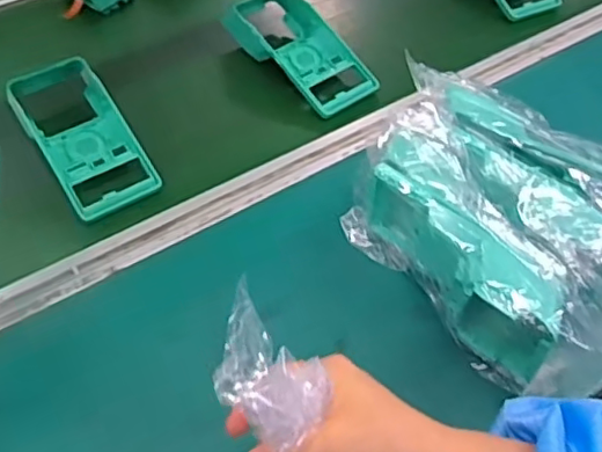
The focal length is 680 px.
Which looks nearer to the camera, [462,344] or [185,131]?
[462,344]

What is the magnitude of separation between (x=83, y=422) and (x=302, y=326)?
0.596 ft

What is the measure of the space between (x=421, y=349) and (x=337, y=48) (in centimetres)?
36.3

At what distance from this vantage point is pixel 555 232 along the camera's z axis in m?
0.507

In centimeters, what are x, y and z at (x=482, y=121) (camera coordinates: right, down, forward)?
(15.3, -8.9, 56.8)

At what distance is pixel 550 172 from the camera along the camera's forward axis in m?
0.535

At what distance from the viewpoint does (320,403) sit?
0.372 m

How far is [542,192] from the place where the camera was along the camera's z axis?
0.521 m

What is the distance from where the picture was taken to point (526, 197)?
52.1cm

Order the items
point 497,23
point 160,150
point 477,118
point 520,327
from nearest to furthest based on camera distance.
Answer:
point 520,327
point 477,118
point 160,150
point 497,23

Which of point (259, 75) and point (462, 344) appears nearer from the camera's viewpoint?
point (462, 344)

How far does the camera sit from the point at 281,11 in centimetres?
78.0

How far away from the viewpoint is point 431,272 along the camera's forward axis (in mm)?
535

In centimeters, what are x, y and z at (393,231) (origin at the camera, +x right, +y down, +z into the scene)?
(7.7, 0.4, 56.4)

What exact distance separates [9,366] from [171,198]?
0.235 meters

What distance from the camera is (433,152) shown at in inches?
21.27

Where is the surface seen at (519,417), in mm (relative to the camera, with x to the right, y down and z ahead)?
(130, 113, 409)

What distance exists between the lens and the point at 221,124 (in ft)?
2.363

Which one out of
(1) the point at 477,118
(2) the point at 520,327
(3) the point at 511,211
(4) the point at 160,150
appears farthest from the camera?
(4) the point at 160,150

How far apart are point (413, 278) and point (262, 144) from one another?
235mm

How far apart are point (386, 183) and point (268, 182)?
5.57 inches

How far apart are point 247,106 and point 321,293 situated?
252 mm

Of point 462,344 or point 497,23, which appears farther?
point 497,23
